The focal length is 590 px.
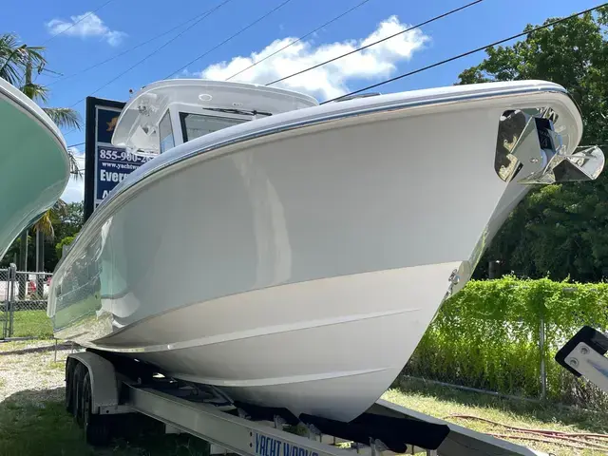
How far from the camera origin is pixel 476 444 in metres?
3.33

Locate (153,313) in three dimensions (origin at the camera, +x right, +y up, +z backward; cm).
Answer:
(-87, -49, -340)

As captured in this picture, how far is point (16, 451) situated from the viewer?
4539 mm

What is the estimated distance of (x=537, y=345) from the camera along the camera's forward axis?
243 inches

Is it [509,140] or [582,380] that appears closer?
[509,140]

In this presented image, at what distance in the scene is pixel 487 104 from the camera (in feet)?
8.22

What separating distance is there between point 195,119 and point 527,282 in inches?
158

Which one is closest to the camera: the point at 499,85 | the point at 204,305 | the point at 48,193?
the point at 499,85

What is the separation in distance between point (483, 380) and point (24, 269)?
18.7 meters

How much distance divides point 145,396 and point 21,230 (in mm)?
1528

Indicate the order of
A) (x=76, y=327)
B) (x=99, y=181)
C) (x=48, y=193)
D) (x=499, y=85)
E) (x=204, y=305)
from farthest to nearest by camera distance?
(x=99, y=181)
(x=76, y=327)
(x=48, y=193)
(x=204, y=305)
(x=499, y=85)

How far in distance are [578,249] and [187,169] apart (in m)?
22.8

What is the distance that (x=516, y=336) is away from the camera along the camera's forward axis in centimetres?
640

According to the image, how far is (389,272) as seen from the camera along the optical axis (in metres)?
2.76

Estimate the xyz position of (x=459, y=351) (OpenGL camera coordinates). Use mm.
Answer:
(1859, -1472, -7027)

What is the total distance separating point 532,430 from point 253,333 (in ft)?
10.2

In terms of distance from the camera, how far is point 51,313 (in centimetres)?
596

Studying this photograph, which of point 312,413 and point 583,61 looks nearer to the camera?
point 312,413

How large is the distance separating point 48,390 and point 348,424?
17.5 feet

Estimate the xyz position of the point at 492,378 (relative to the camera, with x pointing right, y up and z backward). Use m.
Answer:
(2.12, -1.69, -6.59)

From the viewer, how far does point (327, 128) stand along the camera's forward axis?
2660 millimetres

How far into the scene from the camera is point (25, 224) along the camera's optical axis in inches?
170

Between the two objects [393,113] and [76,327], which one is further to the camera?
[76,327]
